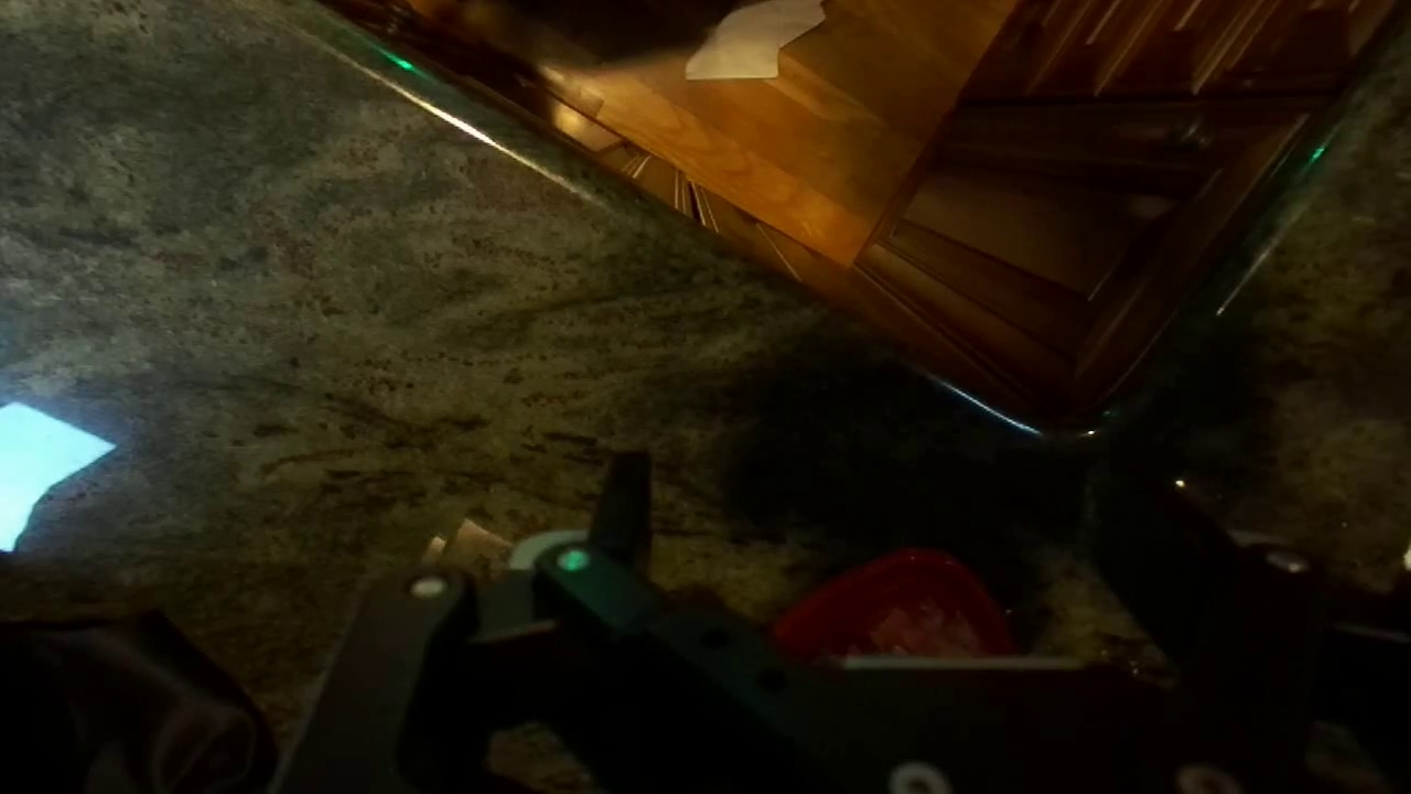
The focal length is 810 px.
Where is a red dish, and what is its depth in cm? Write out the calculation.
Position in the image: (908, 604)
Edges: (793, 607), (992, 601)
Size in pixels = sqrt((992 - 793)**2 + (607 - 601)**2) = 199 px
Real size ~ 13.1 cm
Distance = focal length * real size / size in pixels = 810 * 13.1 / 199 = 53.3 cm
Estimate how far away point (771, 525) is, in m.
0.52
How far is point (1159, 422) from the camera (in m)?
0.51
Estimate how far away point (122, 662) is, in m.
0.50
